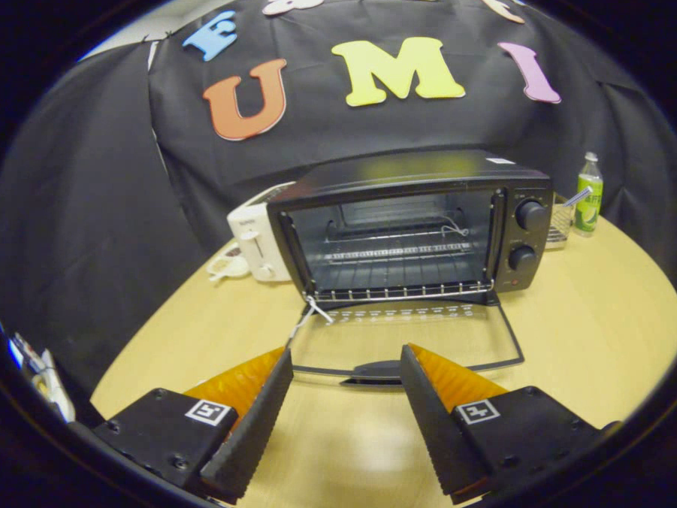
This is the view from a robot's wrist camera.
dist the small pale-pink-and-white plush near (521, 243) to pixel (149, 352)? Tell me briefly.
No small pale-pink-and-white plush in view, so I can't say.
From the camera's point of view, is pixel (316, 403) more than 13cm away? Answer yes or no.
yes
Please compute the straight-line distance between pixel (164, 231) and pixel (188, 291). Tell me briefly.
Measured point to point, pixel (164, 231) and pixel (188, 291) are 43.7cm apart.
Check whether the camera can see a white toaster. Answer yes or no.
yes
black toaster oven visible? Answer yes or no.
yes
